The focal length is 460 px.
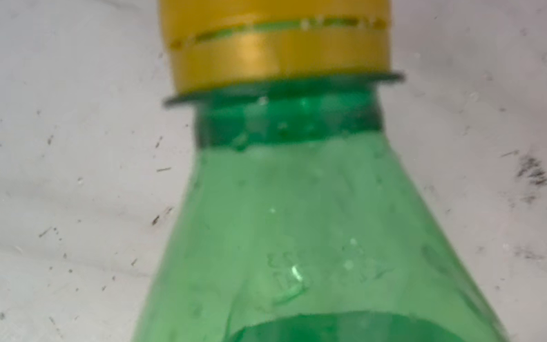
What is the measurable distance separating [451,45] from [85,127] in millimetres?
158

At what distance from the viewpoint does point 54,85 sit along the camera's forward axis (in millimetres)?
192

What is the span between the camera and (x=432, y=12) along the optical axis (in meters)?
0.21

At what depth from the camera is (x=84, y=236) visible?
19.4 cm

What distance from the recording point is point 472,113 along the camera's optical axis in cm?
20.9

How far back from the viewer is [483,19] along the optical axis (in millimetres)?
209

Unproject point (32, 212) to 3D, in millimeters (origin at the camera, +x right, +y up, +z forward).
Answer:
(-91, -16, 192)

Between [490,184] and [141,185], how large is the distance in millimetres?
156

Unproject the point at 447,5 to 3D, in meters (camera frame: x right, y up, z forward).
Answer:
(0.080, 0.069, 0.207)

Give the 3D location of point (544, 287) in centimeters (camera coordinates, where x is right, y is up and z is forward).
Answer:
(13.6, -5.4, 21.5)

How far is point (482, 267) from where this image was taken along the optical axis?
21.1 centimetres

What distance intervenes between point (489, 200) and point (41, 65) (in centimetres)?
19.7

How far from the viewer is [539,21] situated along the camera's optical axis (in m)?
0.21

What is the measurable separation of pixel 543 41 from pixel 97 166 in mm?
206

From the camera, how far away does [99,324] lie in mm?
195

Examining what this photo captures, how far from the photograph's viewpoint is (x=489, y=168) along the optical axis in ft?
0.69
